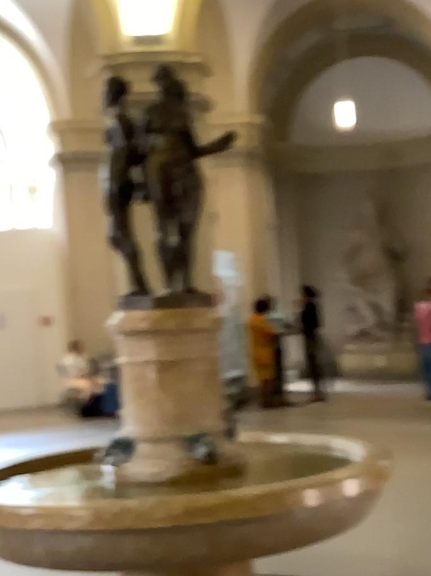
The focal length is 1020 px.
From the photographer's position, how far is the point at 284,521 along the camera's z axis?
3.77 m

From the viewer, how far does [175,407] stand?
4454mm

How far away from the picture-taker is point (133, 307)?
4.50 meters

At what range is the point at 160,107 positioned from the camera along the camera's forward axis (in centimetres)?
467

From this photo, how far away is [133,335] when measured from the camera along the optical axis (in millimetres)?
4482

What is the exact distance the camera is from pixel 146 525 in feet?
12.0

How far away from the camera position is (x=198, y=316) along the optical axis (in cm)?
453

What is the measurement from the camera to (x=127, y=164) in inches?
179
